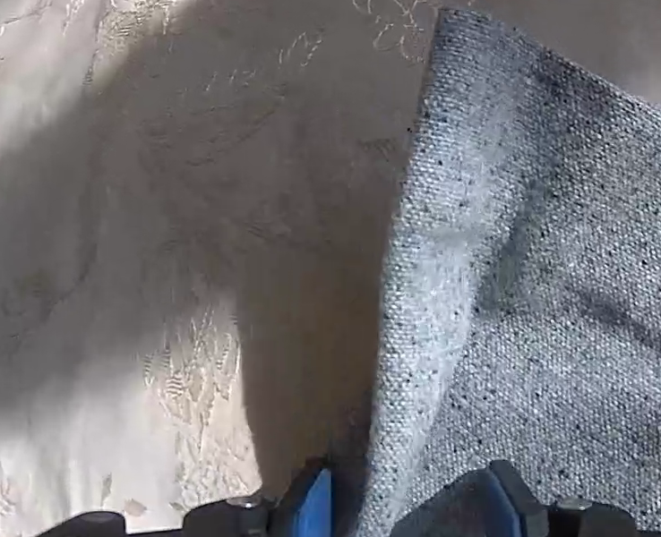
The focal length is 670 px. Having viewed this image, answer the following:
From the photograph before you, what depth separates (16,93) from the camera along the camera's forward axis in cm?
27.7

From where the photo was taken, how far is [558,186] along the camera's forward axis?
153mm

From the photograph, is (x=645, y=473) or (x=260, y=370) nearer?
(x=645, y=473)

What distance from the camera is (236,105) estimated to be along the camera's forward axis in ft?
0.710

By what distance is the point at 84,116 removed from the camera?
250 millimetres

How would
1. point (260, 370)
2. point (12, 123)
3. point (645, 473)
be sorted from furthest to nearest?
point (12, 123)
point (260, 370)
point (645, 473)

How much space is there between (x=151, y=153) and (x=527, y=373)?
15.0 cm

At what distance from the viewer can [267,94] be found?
212mm

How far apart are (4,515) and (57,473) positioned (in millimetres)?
41

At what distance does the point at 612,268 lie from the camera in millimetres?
147

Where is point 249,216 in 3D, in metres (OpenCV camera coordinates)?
(-0.025, -0.016, 0.201)

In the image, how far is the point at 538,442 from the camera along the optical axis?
0.465ft

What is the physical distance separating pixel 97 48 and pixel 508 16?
0.170m

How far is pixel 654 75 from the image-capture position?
160 mm

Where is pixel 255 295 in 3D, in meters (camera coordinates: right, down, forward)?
(-0.022, 0.008, 0.193)

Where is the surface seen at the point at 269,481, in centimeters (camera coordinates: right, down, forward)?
(-1.8, 5.9, 17.6)

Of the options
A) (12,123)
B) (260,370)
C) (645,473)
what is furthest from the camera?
(12,123)

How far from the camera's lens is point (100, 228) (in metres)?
0.228

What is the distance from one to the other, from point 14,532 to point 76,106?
168 mm

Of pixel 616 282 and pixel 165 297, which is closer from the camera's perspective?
pixel 616 282

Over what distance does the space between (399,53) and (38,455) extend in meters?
0.184

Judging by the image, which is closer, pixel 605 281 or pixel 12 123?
pixel 605 281

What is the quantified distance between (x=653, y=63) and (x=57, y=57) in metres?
0.240
